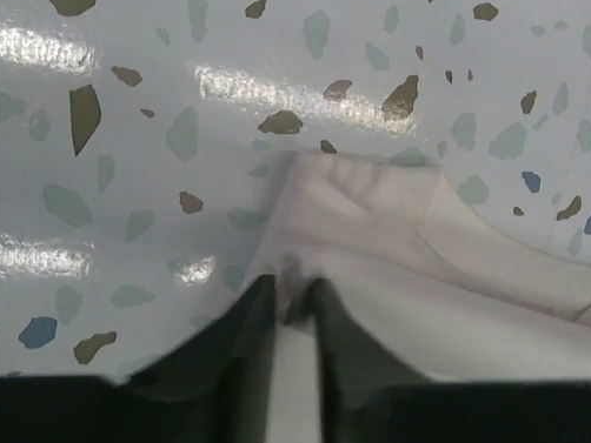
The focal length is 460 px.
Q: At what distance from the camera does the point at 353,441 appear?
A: 1.9in
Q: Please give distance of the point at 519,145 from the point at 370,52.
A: 3.8in
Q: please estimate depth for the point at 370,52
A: 7.9in
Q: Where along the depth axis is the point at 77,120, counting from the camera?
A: 7.0in
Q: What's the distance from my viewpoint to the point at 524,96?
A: 9.0in
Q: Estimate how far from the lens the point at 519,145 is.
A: 9.2in
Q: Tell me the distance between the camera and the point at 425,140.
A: 8.6in
